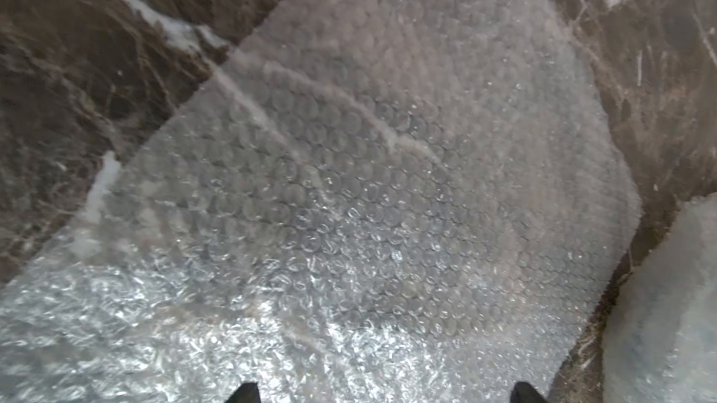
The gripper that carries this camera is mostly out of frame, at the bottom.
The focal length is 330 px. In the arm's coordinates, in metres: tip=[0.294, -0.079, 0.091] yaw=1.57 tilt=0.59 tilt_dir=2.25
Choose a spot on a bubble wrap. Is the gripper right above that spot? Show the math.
Bubble wrap: pixel (360, 236)
Where the gripper would land: (309, 306)
Error right in the image ≈ 0.028 m
Error up in the image ≈ 0.031 m
Image right, in the arm's axes = (cos(yaw), sin(yaw)) = (cos(1.57), sin(1.57)) = (0.001, 1.000)
Image up, in the arm's axes = (-sin(yaw), cos(yaw)) = (-1.000, 0.001)
Move = error right × image right + error up × image up = 0.028 × (0.001, 1.000) + 0.031 × (-1.000, 0.001) = (-0.031, 0.028) m
Target = tip + move = (0.294, -0.079) + (-0.031, 0.028) = (0.263, -0.051) m
Distance to move = √((-0.031)² + 0.028²) = 0.042 m
Lined up (within 0.02 m)? 0.042 ≥ 0.02, so no
